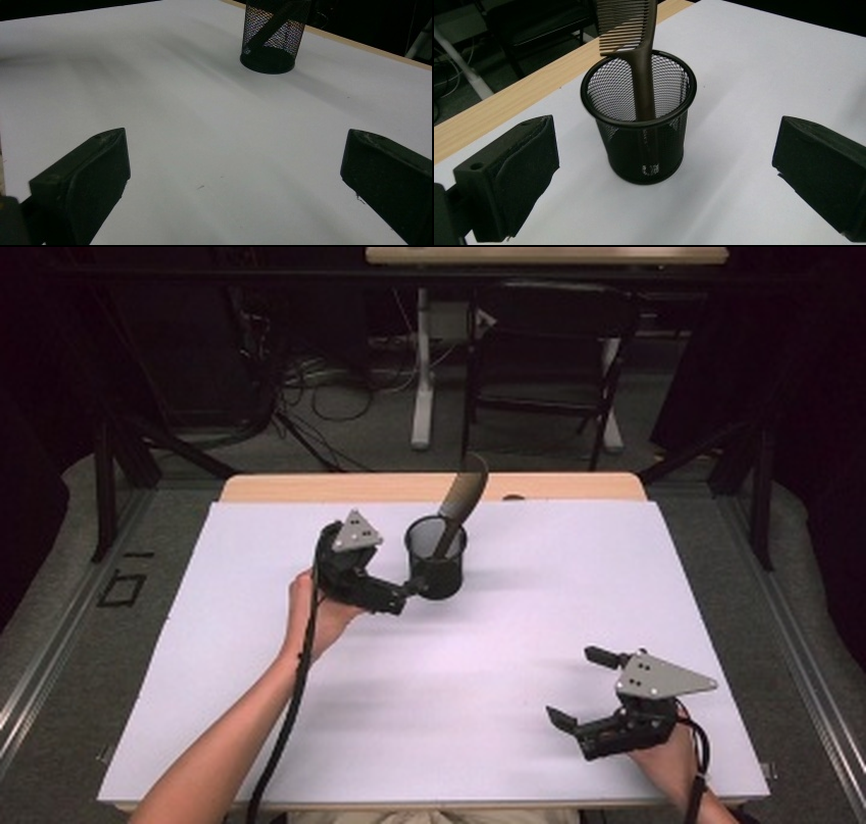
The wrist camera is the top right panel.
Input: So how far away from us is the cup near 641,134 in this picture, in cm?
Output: The camera is 15.5 centimeters from the cup near 641,134.
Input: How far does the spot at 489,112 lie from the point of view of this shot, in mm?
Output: That's 322 millimeters.
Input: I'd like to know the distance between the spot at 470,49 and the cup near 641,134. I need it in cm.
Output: They're about 185.6 centimeters apart.
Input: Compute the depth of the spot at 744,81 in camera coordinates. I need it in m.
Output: Around 0.313 meters.
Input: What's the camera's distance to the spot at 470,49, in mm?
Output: About 1481 millimeters.
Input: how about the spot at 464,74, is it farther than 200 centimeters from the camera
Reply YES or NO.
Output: NO
